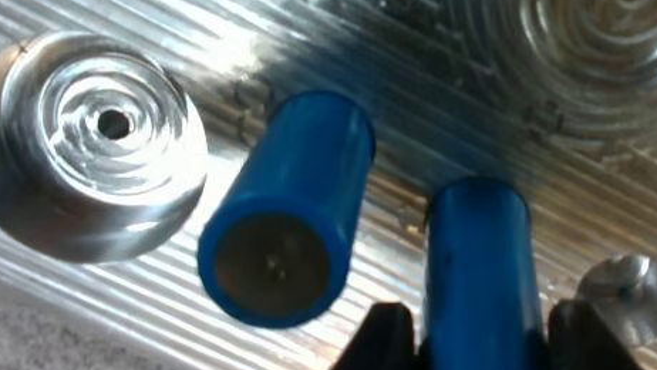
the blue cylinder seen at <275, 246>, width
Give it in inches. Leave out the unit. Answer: 0.7
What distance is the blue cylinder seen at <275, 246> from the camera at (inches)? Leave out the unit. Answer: 4.0
